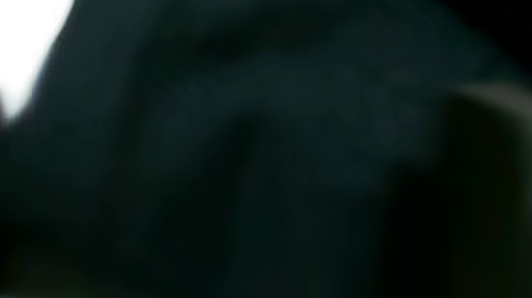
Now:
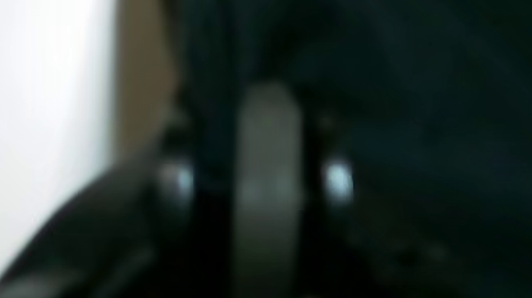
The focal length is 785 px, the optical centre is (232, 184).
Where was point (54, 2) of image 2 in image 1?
out of view
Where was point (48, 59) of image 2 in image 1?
out of view
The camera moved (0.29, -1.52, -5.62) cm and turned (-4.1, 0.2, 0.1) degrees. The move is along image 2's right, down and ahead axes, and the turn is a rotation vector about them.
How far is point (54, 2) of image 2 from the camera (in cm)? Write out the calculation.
Match in image 1: out of view, so can't triangulate
Depth by eye ≈ 18.2 cm
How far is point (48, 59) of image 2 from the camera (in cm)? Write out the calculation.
Match in image 1: out of view, so can't triangulate
Depth by eye ≈ 17.8 cm
